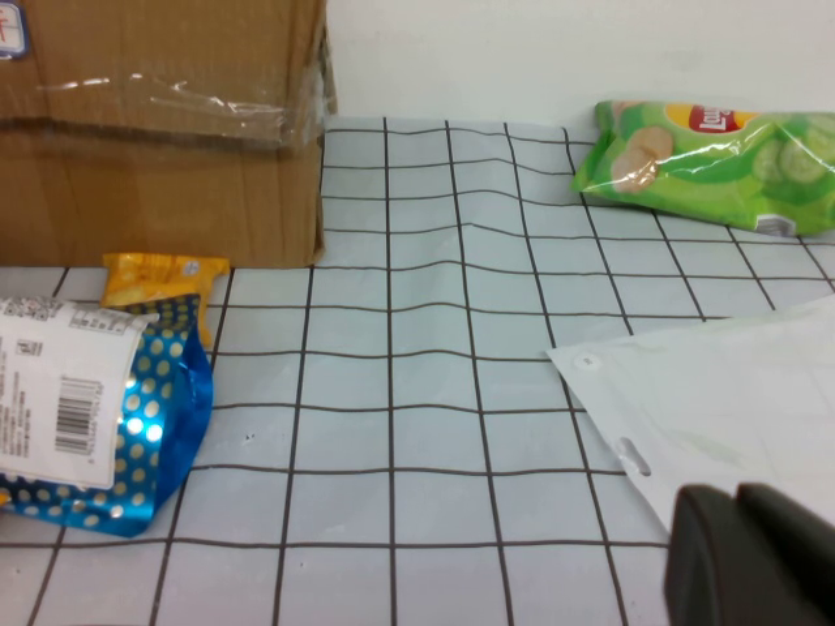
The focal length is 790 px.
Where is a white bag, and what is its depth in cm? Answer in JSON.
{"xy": [732, 393], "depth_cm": 45.6}
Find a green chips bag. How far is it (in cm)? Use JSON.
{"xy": [710, 163], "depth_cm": 55.4}
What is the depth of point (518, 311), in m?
0.490
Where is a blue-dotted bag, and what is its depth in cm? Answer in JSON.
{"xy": [91, 416], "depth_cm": 33.9}
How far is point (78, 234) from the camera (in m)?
0.458
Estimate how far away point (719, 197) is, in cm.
56.4
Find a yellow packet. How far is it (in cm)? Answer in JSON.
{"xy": [163, 278], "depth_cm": 44.8}
